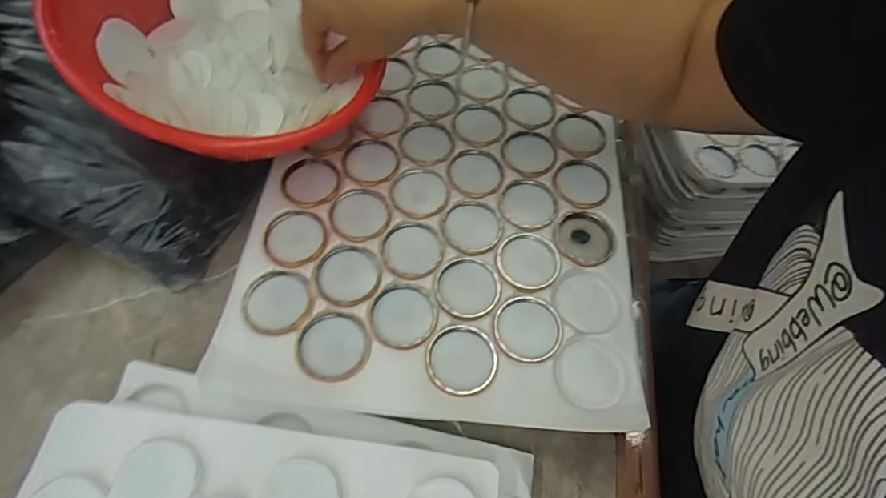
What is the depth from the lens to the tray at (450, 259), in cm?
39.9
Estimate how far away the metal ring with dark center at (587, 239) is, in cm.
39.6
